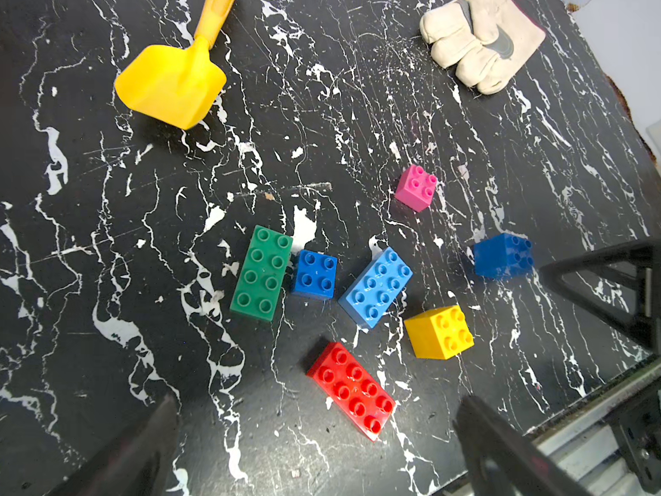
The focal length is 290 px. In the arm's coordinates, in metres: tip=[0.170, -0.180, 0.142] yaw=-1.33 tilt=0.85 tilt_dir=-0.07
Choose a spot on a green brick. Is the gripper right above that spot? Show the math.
Green brick: pixel (262, 273)
Where the gripper would land: (260, 380)
Gap right in the image ~ -0.005 m
Gap up in the image ~ 0.070 m
Image right, in the arm's axes = (cos(yaw), sin(yaw)) = (cos(-1.33), sin(-1.33)) = (0.238, -0.971)
Image up, in the arm's axes = (-sin(yaw), cos(yaw)) = (0.971, 0.238)
Move = gap right * image right + gap up * image up = -0.005 * (0.238, -0.971) + 0.070 * (0.971, 0.238) = (0.067, 0.022) m
Target = tip + move = (0.170, -0.180) + (0.067, 0.022) = (0.237, -0.158) m
Distance to move = sqrt(0.067**2 + 0.022**2) = 0.071 m
Lined up (within 0.02 m)? 0.071 >= 0.02, so no
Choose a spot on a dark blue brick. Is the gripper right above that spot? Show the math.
Dark blue brick: pixel (314, 273)
Where the gripper would land: (260, 380)
Gap right in the image ~ 0.036 m
Gap up in the image ~ 0.074 m
Image right, in the arm's axes = (cos(yaw), sin(yaw)) = (cos(-1.33), sin(-1.33)) = (0.238, -0.971)
Image up, in the arm's axes = (-sin(yaw), cos(yaw)) = (0.971, 0.238)
Move = gap right * image right + gap up * image up = 0.036 * (0.238, -0.971) + 0.074 * (0.971, 0.238) = (0.080, -0.017) m
Target = tip + move = (0.170, -0.180) + (0.080, -0.017) = (0.250, -0.197) m
Distance to move = sqrt(0.080**2 + (-0.017)**2) = 0.082 m
Lined up (within 0.02 m)? 0.082 >= 0.02, so no
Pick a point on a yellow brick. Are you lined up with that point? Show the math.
Yellow brick: pixel (440, 330)
Where the gripper would land: (260, 380)
Gap right in the image ~ 0.134 m
Gap up in the image ~ 0.033 m
Image right, in the arm's axes = (cos(yaw), sin(yaw)) = (cos(-1.33), sin(-1.33)) = (0.238, -0.971)
Image up, in the arm's axes = (-sin(yaw), cos(yaw)) = (0.971, 0.238)
Move = gap right * image right + gap up * image up = 0.134 * (0.238, -0.971) + 0.033 * (0.971, 0.238) = (0.064, -0.122) m
Target = tip + move = (0.170, -0.180) + (0.064, -0.122) = (0.234, -0.302) m
Distance to move = sqrt(0.064**2 + (-0.122)**2) = 0.138 m
Lined up (within 0.02 m)? 0.138 >= 0.02, so no
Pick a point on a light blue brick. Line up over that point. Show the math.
Light blue brick: pixel (375, 286)
Where the gripper would land: (260, 380)
Gap right in the image ~ 0.087 m
Gap up in the image ~ 0.066 m
Image right, in the arm's axes = (cos(yaw), sin(yaw)) = (cos(-1.33), sin(-1.33)) = (0.238, -0.971)
Image up, in the arm's axes = (-sin(yaw), cos(yaw)) = (0.971, 0.238)
Move = gap right * image right + gap up * image up = 0.087 * (0.238, -0.971) + 0.066 * (0.971, 0.238) = (0.085, -0.069) m
Target = tip + move = (0.170, -0.180) + (0.085, -0.069) = (0.255, -0.249) m
Distance to move = sqrt(0.085**2 + (-0.069)**2) = 0.109 m
Lined up already (within 0.02 m)? 0.109 >= 0.02, so no
